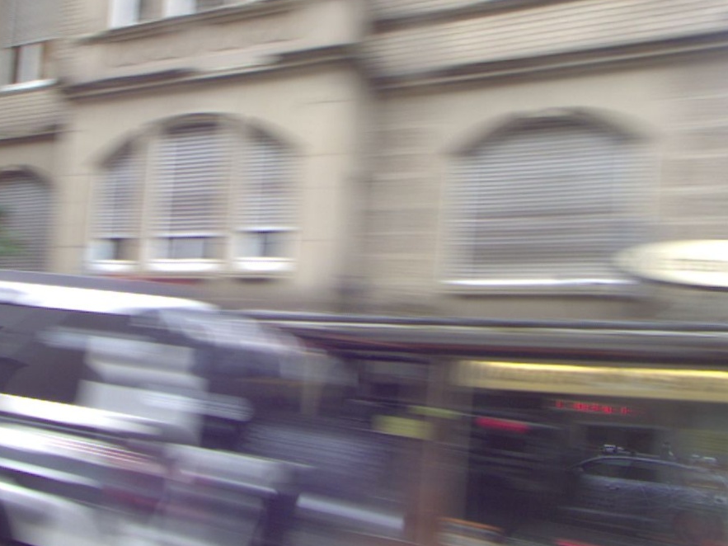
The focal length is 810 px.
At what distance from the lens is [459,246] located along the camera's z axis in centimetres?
1054

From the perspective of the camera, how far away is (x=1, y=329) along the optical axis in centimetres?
308

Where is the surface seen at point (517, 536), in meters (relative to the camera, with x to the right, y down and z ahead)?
(1.67, 2.81, 9.21)

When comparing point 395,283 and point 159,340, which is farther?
point 395,283

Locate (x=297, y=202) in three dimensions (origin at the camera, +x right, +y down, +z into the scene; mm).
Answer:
(-841, -816, 10061)

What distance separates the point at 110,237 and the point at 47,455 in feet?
28.5

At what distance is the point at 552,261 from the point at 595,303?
0.70 meters

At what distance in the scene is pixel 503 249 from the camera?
10374 mm

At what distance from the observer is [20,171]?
1331 cm

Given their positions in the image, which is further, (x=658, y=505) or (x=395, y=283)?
(x=395, y=283)

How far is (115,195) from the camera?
11.3m

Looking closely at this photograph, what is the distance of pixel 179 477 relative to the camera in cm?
295

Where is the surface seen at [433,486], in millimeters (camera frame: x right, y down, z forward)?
(711, 2152, 8642)

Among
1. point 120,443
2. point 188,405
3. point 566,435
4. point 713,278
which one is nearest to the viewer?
point 120,443

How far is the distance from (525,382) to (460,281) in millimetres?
2075

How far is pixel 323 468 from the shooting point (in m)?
3.14

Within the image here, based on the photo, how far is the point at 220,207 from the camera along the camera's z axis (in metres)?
10.5

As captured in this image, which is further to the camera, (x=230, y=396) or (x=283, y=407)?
(x=283, y=407)

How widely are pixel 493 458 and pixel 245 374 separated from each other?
21.0ft

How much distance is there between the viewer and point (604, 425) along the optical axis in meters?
9.17

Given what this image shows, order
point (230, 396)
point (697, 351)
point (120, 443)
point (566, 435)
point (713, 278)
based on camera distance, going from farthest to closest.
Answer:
point (566, 435) → point (713, 278) → point (697, 351) → point (230, 396) → point (120, 443)

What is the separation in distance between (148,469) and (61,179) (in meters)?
9.44

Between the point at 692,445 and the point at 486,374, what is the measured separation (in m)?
2.05
